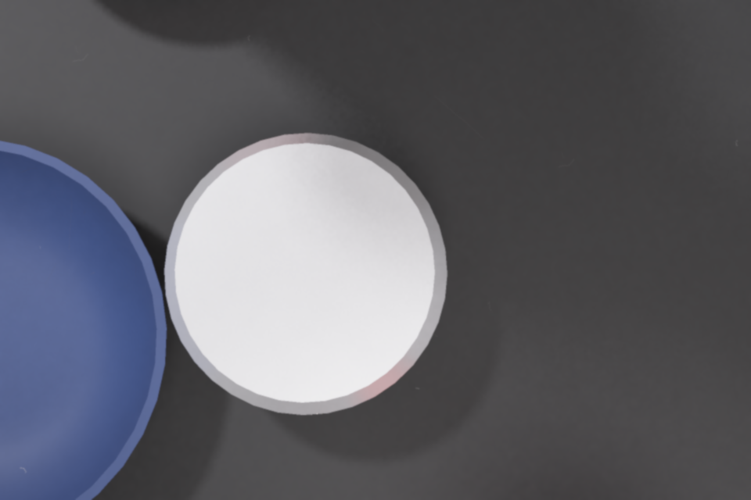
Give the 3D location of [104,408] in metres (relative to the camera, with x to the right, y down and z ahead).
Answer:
(-0.087, 0.051, 0.288)

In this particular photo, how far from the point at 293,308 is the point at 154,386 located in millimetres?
50

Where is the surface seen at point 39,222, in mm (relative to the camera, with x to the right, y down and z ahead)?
(-111, -9, 295)

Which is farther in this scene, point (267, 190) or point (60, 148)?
point (60, 148)

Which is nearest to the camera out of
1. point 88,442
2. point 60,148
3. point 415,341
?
point 415,341

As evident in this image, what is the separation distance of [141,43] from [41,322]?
0.10 metres

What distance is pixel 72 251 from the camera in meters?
0.30

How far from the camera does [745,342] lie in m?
0.30

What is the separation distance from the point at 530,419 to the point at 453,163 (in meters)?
0.09

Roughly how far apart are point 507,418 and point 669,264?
0.246 ft

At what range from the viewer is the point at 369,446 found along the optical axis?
0.30 m

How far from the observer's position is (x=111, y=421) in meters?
0.28

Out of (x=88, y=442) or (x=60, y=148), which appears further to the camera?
(x=60, y=148)

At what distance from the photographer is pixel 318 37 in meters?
0.31

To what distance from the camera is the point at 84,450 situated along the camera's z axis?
0.931ft

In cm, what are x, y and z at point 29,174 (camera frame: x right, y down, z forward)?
(-11.0, -2.4, 28.5)

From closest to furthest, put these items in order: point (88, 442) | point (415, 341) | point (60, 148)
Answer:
point (415, 341) < point (88, 442) < point (60, 148)

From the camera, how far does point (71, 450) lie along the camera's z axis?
0.939 feet

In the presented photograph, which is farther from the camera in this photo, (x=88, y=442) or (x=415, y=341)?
(x=88, y=442)

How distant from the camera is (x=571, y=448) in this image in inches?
11.63

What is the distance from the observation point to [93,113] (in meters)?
0.31

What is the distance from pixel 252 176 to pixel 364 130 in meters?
0.05

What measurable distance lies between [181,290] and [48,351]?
6.2 centimetres
